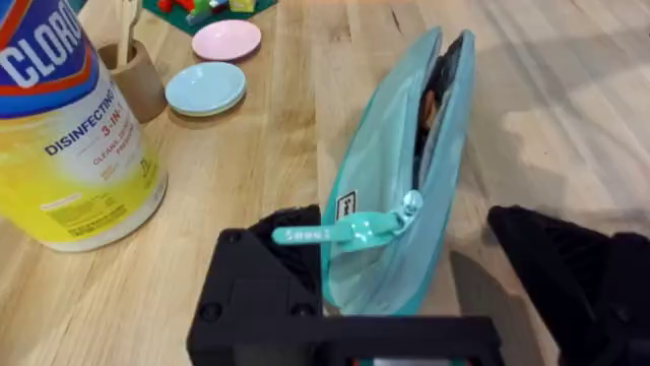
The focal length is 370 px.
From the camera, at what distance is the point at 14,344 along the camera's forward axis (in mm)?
240

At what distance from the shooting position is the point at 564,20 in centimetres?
44.2

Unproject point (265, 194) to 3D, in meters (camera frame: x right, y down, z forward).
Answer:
(-0.047, 0.007, 0.304)

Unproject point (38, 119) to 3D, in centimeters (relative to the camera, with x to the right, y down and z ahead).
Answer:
(-14.9, -3.5, 19.3)

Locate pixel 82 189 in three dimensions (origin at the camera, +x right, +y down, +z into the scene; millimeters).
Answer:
(-152, 2, 235)

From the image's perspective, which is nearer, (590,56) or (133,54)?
(133,54)

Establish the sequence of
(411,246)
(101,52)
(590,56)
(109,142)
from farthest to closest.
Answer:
1. (590,56)
2. (101,52)
3. (109,142)
4. (411,246)

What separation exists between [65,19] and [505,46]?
412 millimetres

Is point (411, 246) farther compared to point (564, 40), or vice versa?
point (564, 40)

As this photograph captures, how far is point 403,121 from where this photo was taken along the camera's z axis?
0.682 ft

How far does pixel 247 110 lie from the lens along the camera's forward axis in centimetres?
36.8

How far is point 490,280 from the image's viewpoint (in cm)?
25.3

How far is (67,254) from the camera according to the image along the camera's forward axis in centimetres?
27.8

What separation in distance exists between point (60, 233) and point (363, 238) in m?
0.21

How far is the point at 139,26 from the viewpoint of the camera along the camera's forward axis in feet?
1.55

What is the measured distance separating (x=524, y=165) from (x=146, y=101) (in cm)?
34.6

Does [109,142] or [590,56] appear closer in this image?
[109,142]

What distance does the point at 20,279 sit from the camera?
26.8 centimetres

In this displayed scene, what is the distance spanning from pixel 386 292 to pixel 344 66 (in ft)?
0.92

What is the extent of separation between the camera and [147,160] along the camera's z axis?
277 mm

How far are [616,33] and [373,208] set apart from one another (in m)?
0.43

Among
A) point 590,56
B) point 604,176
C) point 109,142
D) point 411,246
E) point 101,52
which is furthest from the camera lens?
point 590,56

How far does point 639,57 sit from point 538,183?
0.23 meters
